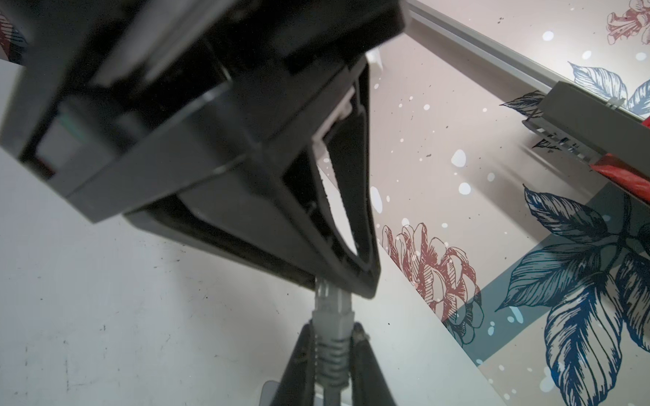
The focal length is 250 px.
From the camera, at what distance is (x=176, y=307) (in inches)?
8.58

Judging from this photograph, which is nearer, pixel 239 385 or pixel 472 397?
pixel 239 385

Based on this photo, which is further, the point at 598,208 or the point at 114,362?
the point at 598,208

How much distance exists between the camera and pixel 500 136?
0.476 metres

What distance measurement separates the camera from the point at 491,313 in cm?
47.4

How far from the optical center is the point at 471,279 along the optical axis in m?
0.496

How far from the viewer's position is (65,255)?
0.197 metres

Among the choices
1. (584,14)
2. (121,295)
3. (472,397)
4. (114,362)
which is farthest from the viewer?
(584,14)

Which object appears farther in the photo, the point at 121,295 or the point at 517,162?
the point at 517,162

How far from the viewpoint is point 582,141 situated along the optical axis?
0.959 ft

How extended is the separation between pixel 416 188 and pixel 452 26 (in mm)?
318

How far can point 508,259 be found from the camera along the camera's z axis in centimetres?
46.3

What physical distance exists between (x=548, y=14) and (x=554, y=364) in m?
0.582

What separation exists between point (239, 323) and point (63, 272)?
13.5 cm

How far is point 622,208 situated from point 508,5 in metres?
0.401

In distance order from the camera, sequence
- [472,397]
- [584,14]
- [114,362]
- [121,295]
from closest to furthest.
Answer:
[114,362] → [121,295] → [472,397] → [584,14]

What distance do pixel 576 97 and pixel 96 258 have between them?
0.528m

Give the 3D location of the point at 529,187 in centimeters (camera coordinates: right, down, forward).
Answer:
(38.2, -2.8, 44.9)

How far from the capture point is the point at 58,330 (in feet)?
0.549

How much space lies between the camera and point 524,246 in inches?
17.72

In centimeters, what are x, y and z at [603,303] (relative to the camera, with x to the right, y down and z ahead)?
(44.7, 15.0, 38.9)

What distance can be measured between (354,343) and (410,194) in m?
0.532

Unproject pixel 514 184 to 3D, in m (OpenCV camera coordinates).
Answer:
(0.364, -0.034, 0.461)
